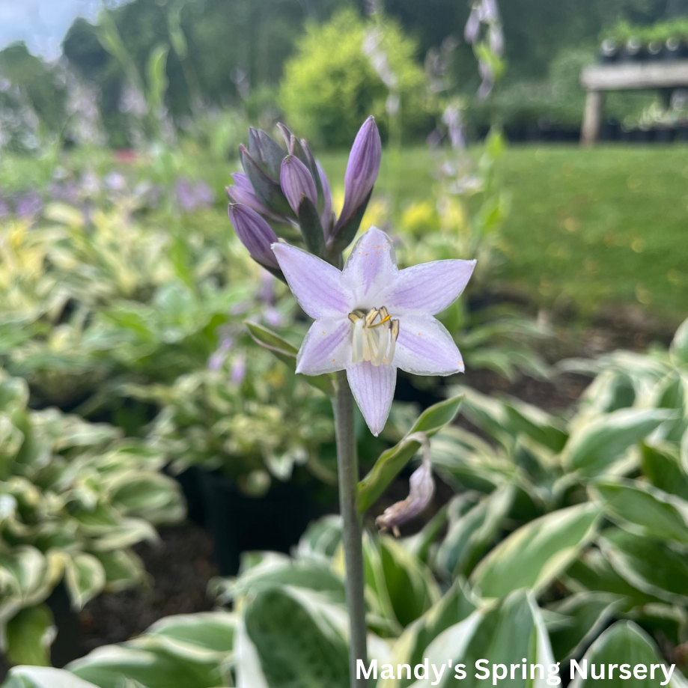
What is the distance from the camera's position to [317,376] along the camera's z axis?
507mm

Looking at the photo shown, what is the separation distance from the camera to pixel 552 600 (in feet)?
4.29

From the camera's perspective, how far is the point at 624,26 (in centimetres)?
946

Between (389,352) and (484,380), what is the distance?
8.33 ft

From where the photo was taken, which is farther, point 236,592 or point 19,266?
point 19,266

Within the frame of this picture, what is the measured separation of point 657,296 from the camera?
10.6 ft

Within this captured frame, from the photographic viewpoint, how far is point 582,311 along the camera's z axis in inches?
127

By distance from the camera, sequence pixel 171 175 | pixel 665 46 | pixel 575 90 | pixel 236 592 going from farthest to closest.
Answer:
pixel 575 90 → pixel 665 46 → pixel 171 175 → pixel 236 592

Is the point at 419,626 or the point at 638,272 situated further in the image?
the point at 638,272

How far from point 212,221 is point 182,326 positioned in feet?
7.83

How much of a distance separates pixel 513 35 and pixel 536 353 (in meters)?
13.7

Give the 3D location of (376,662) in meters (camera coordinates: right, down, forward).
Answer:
(0.05, 0.49, 0.79)

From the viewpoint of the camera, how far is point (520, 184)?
5.25 meters

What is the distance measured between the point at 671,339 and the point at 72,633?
3152mm

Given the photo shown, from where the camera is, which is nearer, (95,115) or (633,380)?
(633,380)

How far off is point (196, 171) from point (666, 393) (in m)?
4.97

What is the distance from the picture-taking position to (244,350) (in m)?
1.75

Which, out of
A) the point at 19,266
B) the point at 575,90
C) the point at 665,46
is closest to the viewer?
the point at 19,266

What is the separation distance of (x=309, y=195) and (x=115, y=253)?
2.71 meters

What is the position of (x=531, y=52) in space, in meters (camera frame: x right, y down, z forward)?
(4.90, -7.65, 13.47)

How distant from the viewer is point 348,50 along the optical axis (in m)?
9.80

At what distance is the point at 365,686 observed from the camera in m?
0.61

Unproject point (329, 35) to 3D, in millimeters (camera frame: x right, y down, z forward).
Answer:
(-326, -6710, 11188)
